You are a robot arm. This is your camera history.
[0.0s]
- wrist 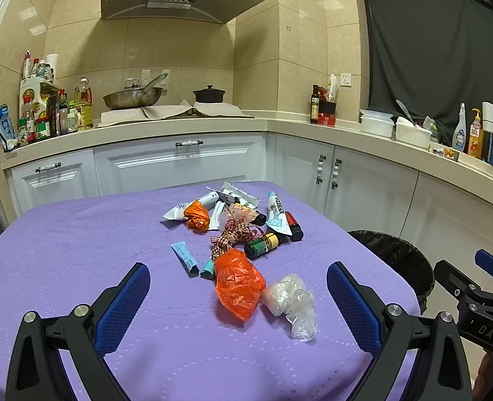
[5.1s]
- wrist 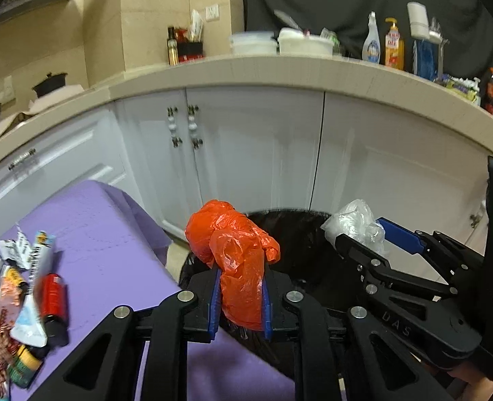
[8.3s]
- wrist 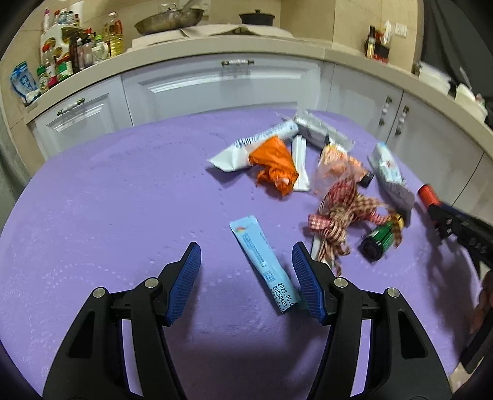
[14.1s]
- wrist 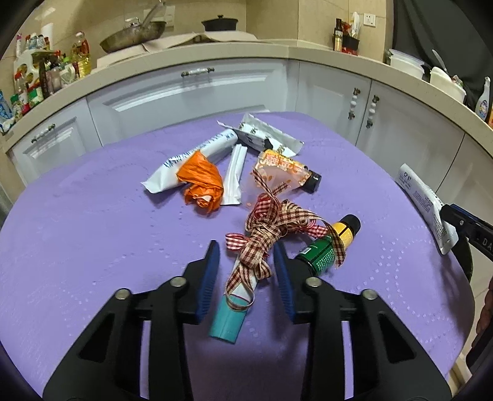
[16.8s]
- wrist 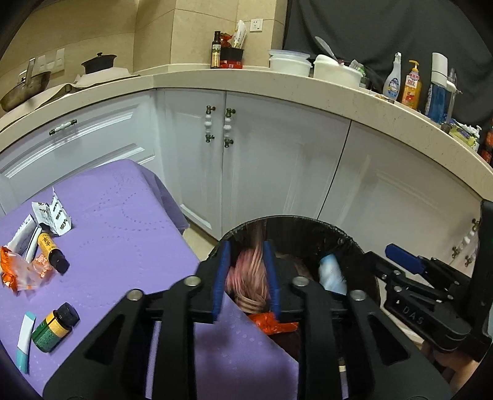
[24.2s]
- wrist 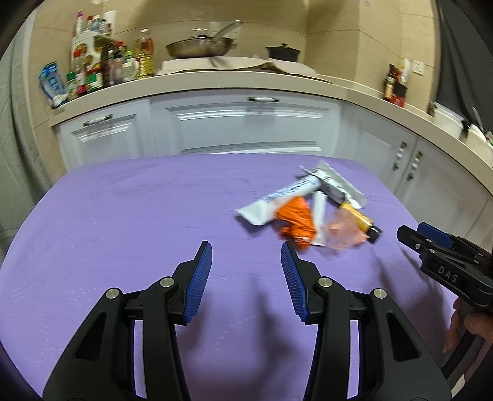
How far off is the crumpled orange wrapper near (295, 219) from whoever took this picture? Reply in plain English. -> The crumpled orange wrapper near (295, 219) has a depth from the camera of 206 mm.
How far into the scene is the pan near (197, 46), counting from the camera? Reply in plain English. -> Seen from the camera, the pan near (197, 46) lies at a depth of 579 mm.
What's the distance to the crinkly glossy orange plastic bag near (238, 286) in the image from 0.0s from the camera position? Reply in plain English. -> By my estimate, the crinkly glossy orange plastic bag near (238, 286) in the image from 0.0s is 200 mm from the camera.
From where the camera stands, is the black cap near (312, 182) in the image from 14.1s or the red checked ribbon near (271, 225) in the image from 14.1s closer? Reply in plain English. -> Comparing how far the black cap near (312, 182) in the image from 14.1s and the red checked ribbon near (271, 225) in the image from 14.1s are from the camera, the nearer is the red checked ribbon.
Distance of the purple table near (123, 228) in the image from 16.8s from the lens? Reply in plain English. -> Seen from the camera, the purple table near (123, 228) in the image from 16.8s lies at a depth of 196 mm.
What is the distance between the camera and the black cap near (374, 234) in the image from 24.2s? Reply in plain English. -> The depth of the black cap near (374, 234) in the image from 24.2s is 211 mm.
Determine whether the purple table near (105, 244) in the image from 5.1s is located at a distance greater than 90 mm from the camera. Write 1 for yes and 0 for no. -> 1
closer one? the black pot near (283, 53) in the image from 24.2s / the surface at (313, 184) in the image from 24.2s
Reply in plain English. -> In the comparison between the black pot near (283, 53) in the image from 24.2s and the surface at (313, 184) in the image from 24.2s, the closer to the camera is the surface at (313, 184) in the image from 24.2s.
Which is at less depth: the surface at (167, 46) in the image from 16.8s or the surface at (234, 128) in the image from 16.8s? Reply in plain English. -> Measured from the camera, the closer of the surface at (167, 46) in the image from 16.8s and the surface at (234, 128) in the image from 16.8s is the surface at (234, 128) in the image from 16.8s.
